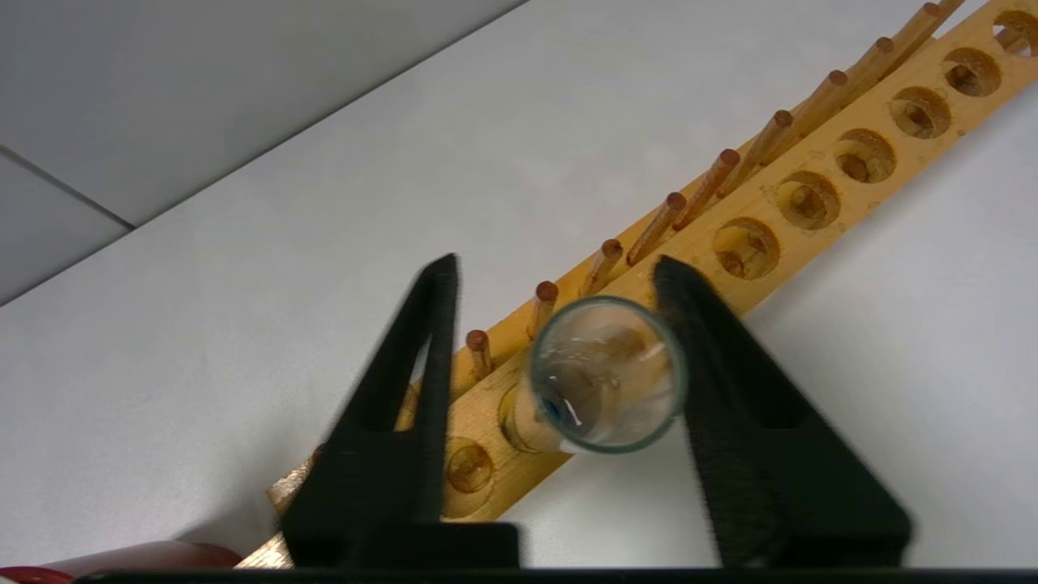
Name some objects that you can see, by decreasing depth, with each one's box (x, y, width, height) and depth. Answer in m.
- wooden test tube rack: [444, 0, 594, 522], 0.197 m
- red object: [0, 541, 242, 43], 0.183 m

